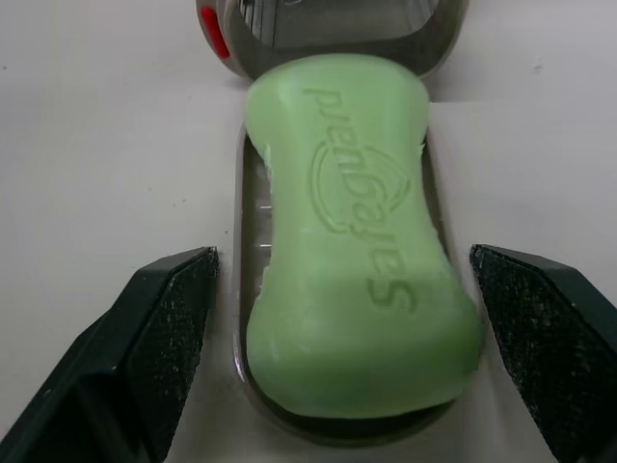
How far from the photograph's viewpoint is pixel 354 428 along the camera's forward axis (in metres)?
0.081

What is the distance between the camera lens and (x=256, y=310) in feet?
0.263

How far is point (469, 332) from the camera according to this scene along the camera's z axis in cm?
7.6

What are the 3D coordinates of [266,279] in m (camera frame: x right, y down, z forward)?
(-0.010, 0.010, 0.083)

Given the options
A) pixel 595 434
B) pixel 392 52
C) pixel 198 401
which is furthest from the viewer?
pixel 392 52

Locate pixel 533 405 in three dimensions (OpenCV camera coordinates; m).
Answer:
(0.044, 0.034, 0.073)

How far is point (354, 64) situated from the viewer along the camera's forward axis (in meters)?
0.103

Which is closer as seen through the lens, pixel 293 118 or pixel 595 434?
pixel 595 434

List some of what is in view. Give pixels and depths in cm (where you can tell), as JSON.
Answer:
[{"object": "clear tray", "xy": [247, 241]}, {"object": "soap bar", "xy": [358, 241], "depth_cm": 7.9}]

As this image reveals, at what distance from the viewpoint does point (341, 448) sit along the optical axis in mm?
80

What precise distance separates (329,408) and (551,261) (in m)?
0.054

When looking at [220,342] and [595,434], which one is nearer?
[595,434]

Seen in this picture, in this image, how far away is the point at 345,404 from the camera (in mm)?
69

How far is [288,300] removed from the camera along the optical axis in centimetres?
7.5

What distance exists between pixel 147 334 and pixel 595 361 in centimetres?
7.2

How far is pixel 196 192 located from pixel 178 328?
0.158 feet

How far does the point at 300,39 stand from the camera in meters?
0.124
